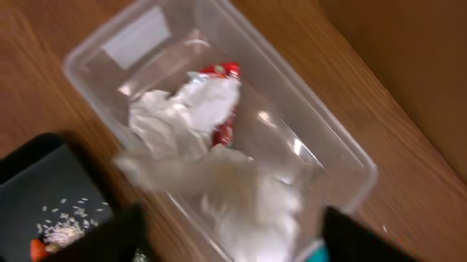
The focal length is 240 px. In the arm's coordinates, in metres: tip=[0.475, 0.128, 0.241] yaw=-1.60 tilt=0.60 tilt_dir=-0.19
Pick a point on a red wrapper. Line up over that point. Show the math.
Red wrapper: pixel (228, 70)
Where the gripper would land: (214, 178)
Gap right in the picture ~ 0.013 m
Gap up in the picture ~ 0.139 m
Picture right, in the arm's axes = (cos(yaw), sin(yaw)) = (cos(-1.60), sin(-1.60)) = (-0.029, -1.000)
Picture up, in the arm's axes = (-sin(yaw), cos(yaw)) = (1.000, -0.029)
Move = gap right * picture right + gap up * picture up = 0.013 * (-0.029, -1.000) + 0.139 * (1.000, -0.029) = (0.139, -0.017) m
Target = tip + move = (0.475, 0.128) + (0.139, -0.017) = (0.614, 0.111) m
Distance to move = sqrt(0.139**2 + (-0.017)**2) = 0.140 m
Lined up before moving (within 0.02 m)? 0.140 >= 0.02, so no
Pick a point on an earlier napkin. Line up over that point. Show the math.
Earlier napkin: pixel (171, 119)
Where the gripper would land: (214, 178)
Gap right in the picture ~ -0.057 m
Gap up in the picture ~ 0.076 m
Picture right, in the arm's axes = (cos(yaw), sin(yaw)) = (cos(-1.60), sin(-1.60)) = (-0.029, -1.000)
Picture up, in the arm's axes = (-sin(yaw), cos(yaw)) = (1.000, -0.029)
Move = gap right * picture right + gap up * picture up = -0.057 * (-0.029, -1.000) + 0.076 * (1.000, -0.029) = (0.078, 0.055) m
Target = tip + move = (0.475, 0.128) + (0.078, 0.055) = (0.553, 0.183) m
Distance to move = sqrt(0.078**2 + 0.055**2) = 0.095 m
Lined up before moving (within 0.02 m)? 0.095 >= 0.02, so no
